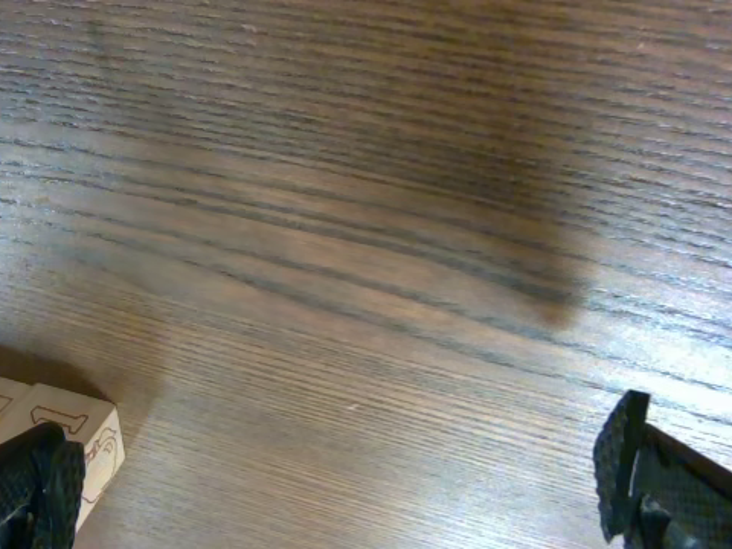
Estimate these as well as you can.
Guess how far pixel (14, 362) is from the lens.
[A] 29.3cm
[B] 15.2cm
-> B
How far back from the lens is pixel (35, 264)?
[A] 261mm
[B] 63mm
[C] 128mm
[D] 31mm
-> C
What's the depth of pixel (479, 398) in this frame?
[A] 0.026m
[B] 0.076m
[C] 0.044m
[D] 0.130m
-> D
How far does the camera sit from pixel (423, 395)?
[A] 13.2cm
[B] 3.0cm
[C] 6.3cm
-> A
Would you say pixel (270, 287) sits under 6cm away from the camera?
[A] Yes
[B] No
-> B
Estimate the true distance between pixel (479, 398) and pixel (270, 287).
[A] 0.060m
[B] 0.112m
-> A
